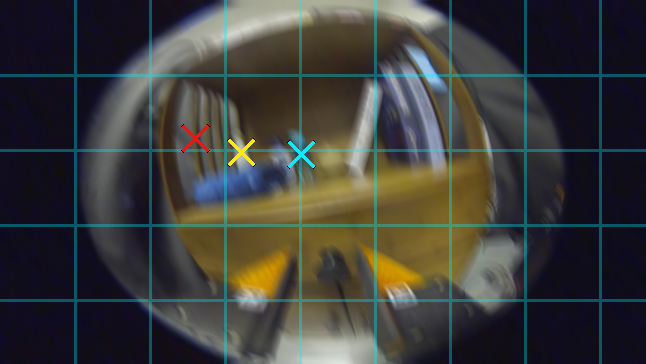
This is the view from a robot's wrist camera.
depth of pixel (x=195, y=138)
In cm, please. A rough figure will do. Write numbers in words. Twenty-eight centimetres
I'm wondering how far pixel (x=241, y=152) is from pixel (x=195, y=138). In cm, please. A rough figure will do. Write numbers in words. Sixteen centimetres
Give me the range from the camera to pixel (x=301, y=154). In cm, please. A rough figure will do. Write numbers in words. Forty-four centimetres
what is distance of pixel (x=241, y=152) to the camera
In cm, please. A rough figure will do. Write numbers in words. Forty-three centimetres
